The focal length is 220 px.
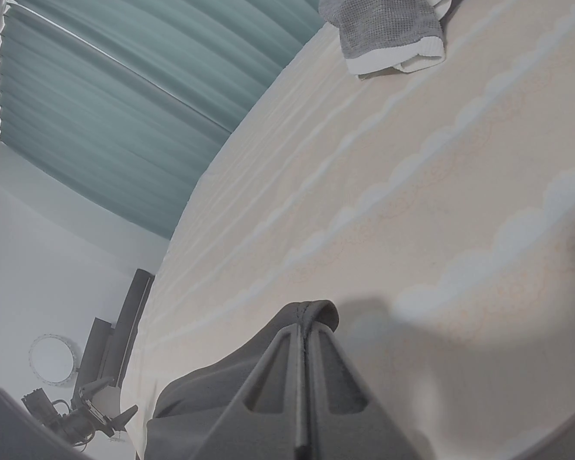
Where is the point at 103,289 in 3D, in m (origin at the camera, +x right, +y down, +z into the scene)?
(-1.844, 0.627, 1.866)

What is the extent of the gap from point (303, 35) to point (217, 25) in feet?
1.74

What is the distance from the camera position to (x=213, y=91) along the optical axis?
131.4 centimetres

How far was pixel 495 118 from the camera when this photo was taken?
0.09 metres

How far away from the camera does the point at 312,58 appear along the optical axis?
0.50 m

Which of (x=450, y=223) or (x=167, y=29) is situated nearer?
(x=450, y=223)

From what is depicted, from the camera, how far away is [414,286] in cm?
9.8

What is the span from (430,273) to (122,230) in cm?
279.6

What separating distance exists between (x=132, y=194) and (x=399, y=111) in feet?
8.12

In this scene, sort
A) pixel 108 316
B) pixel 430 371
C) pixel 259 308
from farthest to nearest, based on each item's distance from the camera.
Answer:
pixel 108 316 → pixel 259 308 → pixel 430 371

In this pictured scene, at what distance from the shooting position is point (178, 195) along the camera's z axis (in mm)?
2020

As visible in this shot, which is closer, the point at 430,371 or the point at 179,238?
the point at 430,371

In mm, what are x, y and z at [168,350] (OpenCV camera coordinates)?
(-225, 231, 373)

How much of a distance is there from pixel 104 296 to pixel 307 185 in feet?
8.42

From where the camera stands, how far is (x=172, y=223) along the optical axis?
2.30m

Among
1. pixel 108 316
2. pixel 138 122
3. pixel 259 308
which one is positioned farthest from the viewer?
pixel 108 316

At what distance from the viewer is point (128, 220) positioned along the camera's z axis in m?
2.26

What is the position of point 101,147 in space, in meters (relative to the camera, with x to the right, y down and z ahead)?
(-1.653, -0.693, 1.562)

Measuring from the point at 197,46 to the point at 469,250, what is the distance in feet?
5.38

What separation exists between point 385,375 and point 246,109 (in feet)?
5.38

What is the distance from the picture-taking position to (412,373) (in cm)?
8.0

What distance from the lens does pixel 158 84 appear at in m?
1.24

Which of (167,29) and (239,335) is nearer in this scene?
(239,335)
